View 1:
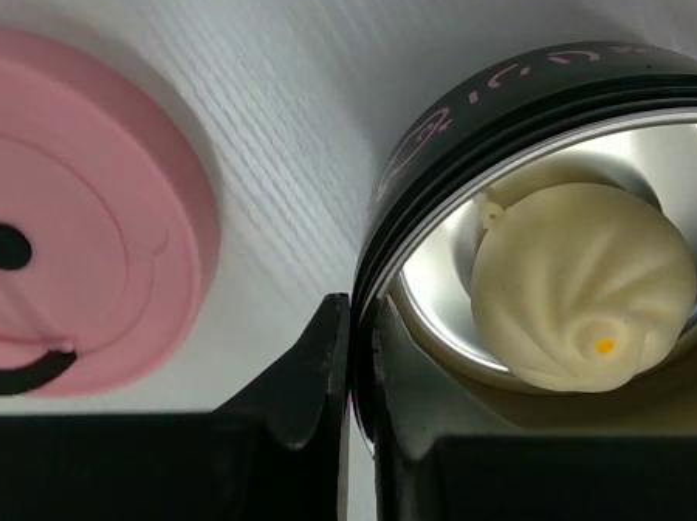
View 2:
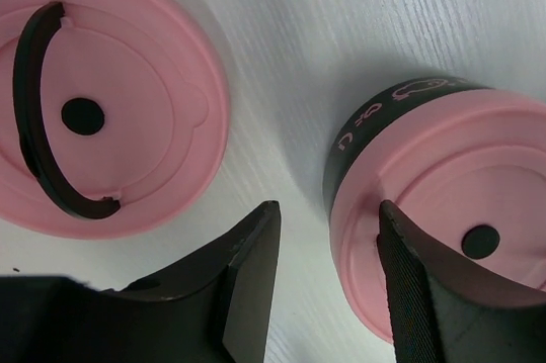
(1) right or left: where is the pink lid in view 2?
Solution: Right
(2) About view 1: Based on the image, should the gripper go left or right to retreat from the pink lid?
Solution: Right
